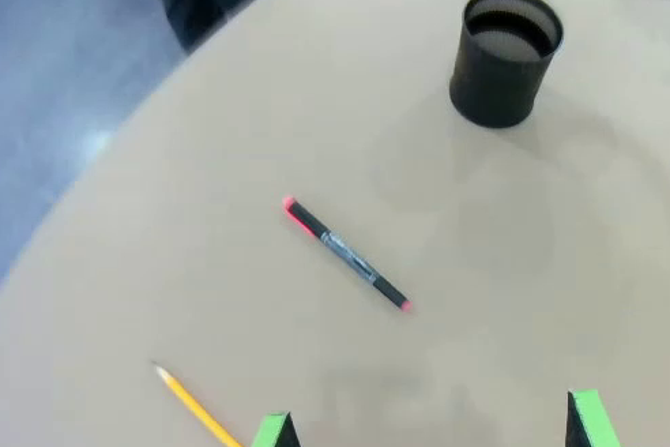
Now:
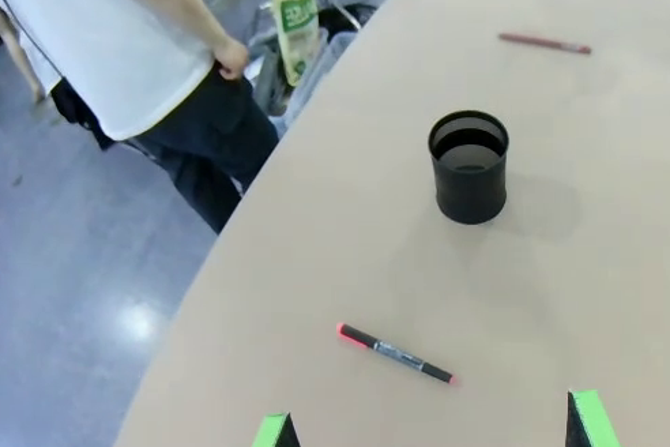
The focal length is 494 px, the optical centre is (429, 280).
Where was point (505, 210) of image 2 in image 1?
[527, 123]
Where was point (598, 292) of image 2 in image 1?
[606, 254]
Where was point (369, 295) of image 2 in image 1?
[336, 173]
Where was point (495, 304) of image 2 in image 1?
[482, 229]
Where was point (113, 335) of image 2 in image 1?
[68, 159]
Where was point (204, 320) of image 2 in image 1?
[137, 156]
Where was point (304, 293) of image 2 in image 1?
[259, 151]
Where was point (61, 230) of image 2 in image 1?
[47, 42]
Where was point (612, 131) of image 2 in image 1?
out of view
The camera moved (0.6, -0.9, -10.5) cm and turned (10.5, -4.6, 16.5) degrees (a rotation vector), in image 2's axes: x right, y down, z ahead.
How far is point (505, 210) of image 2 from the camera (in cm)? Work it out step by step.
Match in image 1: (527, 123)
Lens distortion: too large to triangulate
Depth by eye ≈ 56.2 cm
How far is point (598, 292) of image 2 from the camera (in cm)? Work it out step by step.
Match in image 1: (606, 254)
Lens distortion: too large to triangulate
Depth by eye ≈ 51.0 cm
